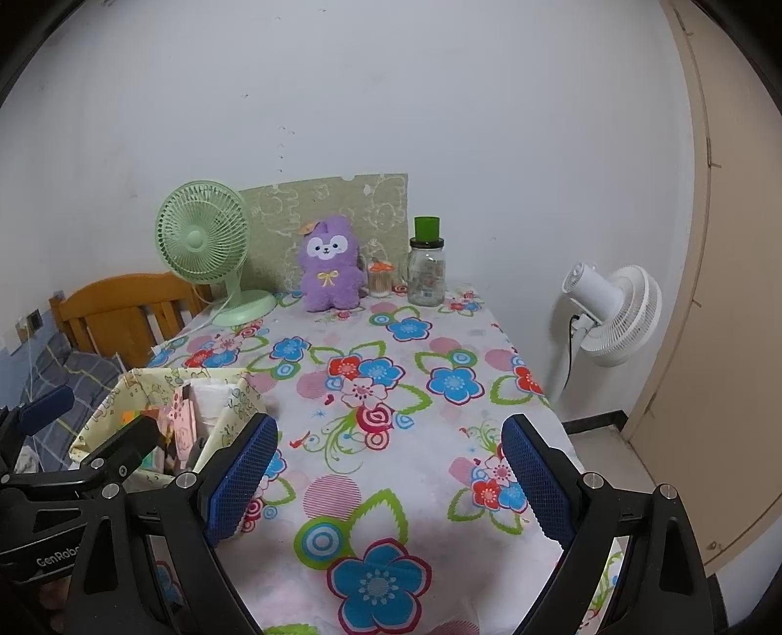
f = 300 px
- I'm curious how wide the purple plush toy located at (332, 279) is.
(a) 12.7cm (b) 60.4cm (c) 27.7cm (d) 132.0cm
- a
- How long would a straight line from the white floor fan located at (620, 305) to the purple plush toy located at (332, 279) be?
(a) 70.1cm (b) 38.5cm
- a
